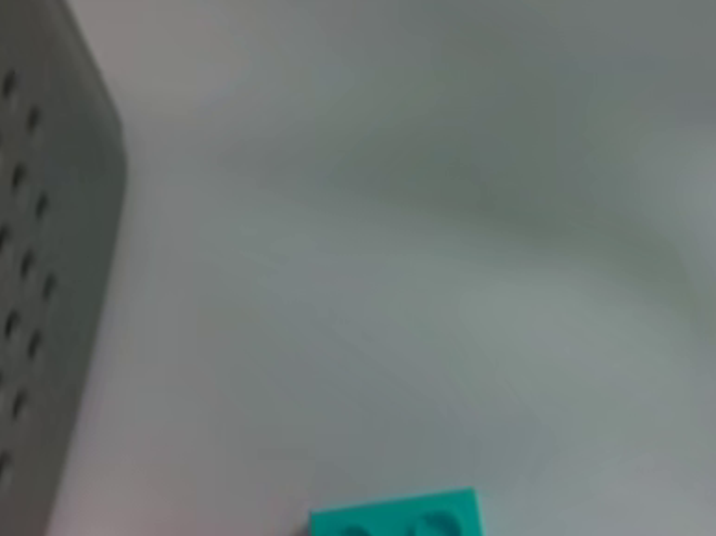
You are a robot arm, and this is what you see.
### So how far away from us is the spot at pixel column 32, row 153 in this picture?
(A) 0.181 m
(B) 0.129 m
(A) 0.181 m

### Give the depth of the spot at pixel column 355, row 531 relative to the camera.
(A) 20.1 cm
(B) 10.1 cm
(A) 20.1 cm

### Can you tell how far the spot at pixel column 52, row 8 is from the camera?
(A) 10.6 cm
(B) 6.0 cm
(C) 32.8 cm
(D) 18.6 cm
(D) 18.6 cm

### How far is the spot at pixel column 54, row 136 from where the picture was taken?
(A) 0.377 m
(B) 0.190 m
(B) 0.190 m

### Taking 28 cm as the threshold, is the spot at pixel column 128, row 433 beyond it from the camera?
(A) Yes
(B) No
(B) No

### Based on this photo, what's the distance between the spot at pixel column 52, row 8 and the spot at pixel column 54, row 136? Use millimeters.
20 mm

